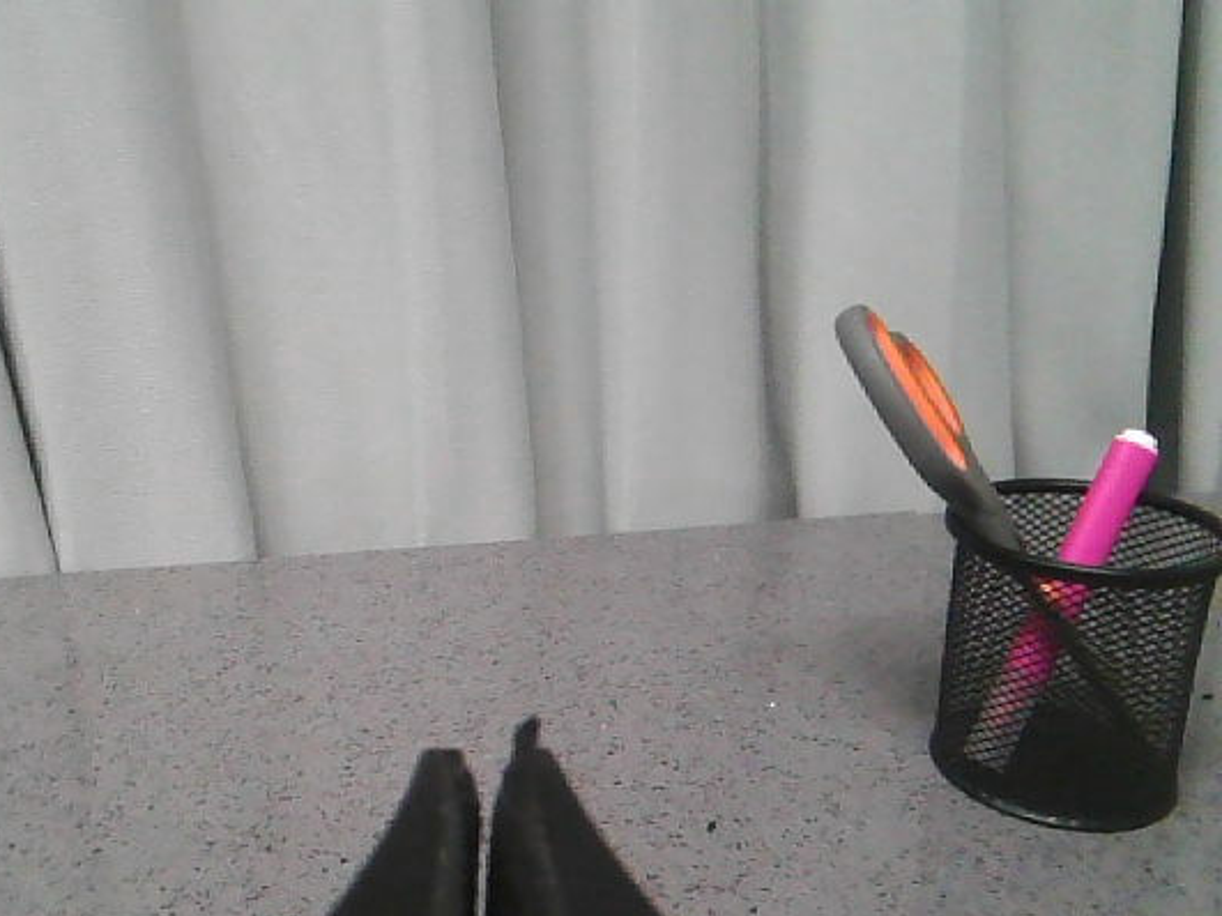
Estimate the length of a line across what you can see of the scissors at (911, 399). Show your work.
True size ≈ 9.1 cm
Edge pixels: (857, 307), (996, 543)
Size in pixels = √((996 - 857)² + (543 - 307)²) = 274 px
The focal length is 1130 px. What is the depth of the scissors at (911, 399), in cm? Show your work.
Depth = focal length × true size / size in pixels = 1130 × 9.1 / 274 = 37.5 cm
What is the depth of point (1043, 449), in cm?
70.4
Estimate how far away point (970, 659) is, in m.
0.395
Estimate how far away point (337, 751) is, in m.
0.446
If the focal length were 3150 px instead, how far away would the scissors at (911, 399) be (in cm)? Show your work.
Depth = focal length × true size / size in pixels = 3150 × 9.1 / 274 = 104.6 cm
